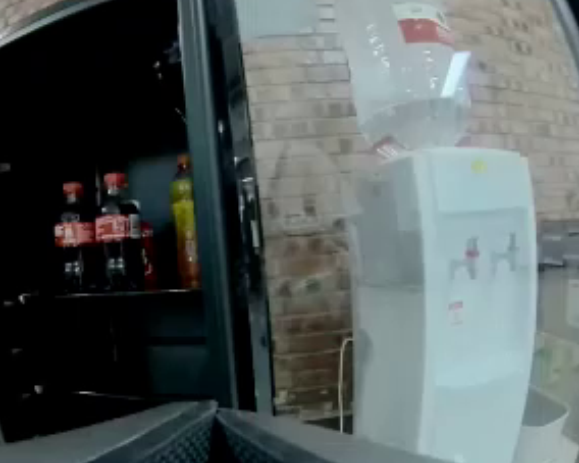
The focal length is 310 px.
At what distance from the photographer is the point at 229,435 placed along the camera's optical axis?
3.30 inches

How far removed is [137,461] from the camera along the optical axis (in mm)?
56

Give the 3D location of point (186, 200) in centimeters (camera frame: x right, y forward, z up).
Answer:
(-17.3, 50.3, 5.4)

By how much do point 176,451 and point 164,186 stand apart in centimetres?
53.5

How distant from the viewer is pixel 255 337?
0.280 meters

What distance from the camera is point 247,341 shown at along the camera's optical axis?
0.274m

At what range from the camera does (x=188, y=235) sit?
50.0 centimetres

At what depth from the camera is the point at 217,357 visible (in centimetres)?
26.3

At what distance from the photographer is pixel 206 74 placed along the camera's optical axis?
26.4 cm

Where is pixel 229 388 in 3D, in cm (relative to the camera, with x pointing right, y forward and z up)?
(-5.2, 26.1, -14.6)

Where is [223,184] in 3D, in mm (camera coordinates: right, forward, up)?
(-57, 266, 42)

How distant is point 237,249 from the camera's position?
0.896 feet

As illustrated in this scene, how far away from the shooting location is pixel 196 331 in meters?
0.600
